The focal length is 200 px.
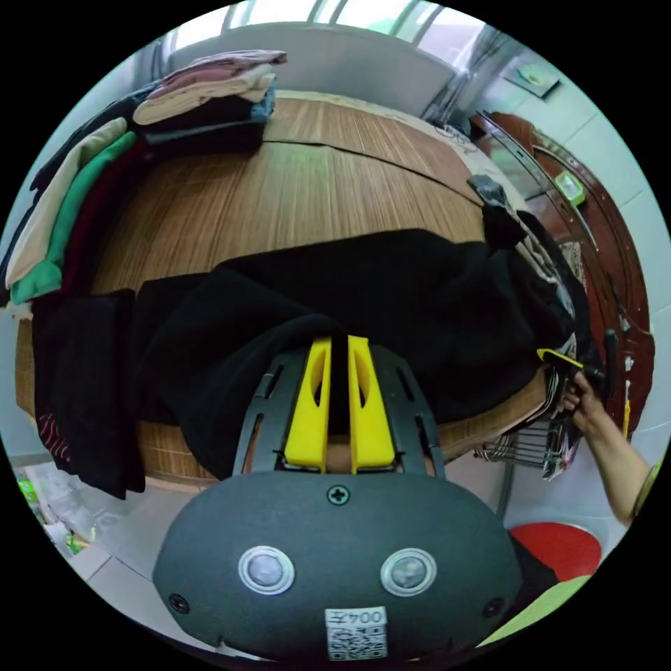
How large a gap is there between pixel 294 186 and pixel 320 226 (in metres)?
0.122

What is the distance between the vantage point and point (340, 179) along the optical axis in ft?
1.115

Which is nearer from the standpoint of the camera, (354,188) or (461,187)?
(354,188)

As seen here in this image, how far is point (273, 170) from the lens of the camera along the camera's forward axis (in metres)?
0.305

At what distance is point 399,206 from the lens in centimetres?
36.3

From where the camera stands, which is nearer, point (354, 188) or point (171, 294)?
point (171, 294)

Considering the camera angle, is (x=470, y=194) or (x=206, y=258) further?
(x=470, y=194)

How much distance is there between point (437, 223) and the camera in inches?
15.21

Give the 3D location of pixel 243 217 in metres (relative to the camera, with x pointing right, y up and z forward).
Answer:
(-0.162, 0.210, 0.268)

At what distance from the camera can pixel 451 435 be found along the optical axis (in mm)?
263

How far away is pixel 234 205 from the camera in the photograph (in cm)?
26.8

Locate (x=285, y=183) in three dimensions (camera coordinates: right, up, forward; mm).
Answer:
(-107, 312, 304)

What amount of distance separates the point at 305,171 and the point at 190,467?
55.5 cm

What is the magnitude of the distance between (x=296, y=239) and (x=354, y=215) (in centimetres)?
12.8

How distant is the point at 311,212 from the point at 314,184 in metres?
0.088

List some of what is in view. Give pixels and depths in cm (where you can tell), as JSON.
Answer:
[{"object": "red stool", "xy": [559, 549]}, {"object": "black long pants", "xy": [391, 307]}, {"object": "black garment", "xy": [77, 391]}, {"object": "wire basket", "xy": [531, 447]}, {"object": "wooden table", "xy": [314, 189], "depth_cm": 31.6}]

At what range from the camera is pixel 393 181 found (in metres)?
0.384

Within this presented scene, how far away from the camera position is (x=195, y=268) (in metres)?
0.231
